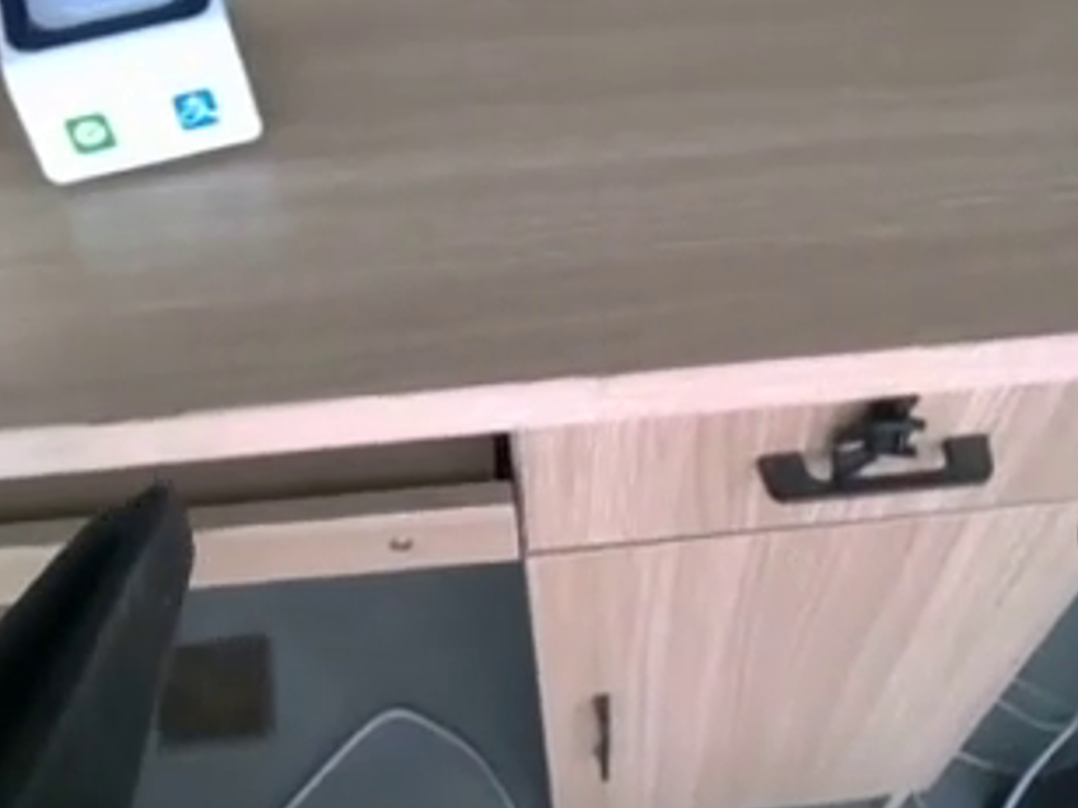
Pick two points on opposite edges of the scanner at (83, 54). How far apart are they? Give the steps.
Physical size ≈ 8.9 cm
Edge pixels: (5, 72), (227, 23)
Apparent size = √((227 − 5)² + (72 − 23)²) = 227 px
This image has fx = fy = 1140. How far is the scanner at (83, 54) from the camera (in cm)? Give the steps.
Depth = focal length × physical size ÷ apparent size = 1140 × 8.9 ÷ 227 = 44.7 cm
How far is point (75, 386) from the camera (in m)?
0.437
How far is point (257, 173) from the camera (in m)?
0.495
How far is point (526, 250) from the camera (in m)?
0.467
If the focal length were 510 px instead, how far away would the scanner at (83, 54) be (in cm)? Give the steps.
Depth = focal length × physical size ÷ apparent size = 510 × 8.9 ÷ 227 = 20.0 cm
